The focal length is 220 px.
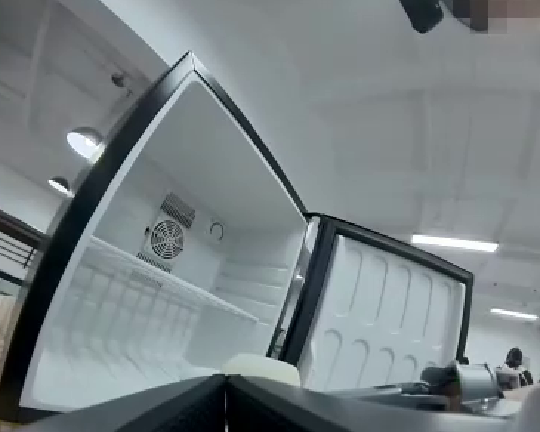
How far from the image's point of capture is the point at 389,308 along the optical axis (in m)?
0.430

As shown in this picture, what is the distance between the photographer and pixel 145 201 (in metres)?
0.406

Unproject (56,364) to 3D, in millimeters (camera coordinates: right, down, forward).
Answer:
(-260, 175, 156)

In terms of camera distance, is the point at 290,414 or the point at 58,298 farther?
the point at 58,298

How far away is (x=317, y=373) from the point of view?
0.358 metres

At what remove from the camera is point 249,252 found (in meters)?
0.540

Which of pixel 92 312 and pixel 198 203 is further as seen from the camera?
pixel 198 203

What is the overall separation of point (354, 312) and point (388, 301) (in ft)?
0.272

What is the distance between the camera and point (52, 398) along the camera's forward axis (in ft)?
0.334

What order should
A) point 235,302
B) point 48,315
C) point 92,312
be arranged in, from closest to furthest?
point 48,315
point 92,312
point 235,302

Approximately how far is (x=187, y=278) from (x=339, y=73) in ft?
2.249

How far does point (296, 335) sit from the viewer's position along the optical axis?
0.381 meters

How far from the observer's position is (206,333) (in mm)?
454

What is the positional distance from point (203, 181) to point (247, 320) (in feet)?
1.019

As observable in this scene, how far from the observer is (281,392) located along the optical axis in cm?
7.6

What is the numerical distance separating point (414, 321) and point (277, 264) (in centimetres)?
32.4

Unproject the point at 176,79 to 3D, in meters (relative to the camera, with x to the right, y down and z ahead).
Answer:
(-0.103, -0.172, 0.247)

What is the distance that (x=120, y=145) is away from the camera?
0.187 meters

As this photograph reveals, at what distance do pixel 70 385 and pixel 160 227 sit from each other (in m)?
0.326

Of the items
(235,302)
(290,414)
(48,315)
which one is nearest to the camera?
(290,414)

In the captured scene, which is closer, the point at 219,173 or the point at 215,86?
the point at 215,86

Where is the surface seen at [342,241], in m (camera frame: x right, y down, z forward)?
(0.154, 0.051, 0.477)

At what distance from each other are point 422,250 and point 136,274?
626 mm
